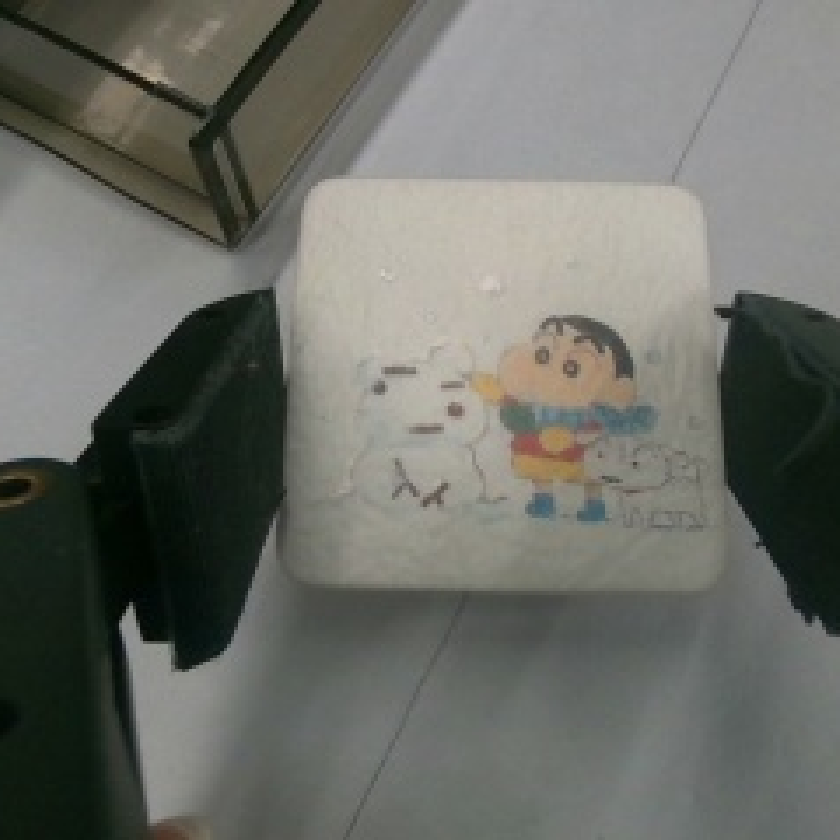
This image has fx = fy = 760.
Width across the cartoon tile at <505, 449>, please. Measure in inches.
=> Roughly 2.0 in.
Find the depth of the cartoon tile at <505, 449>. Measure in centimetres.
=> Roughly 8.9 cm.
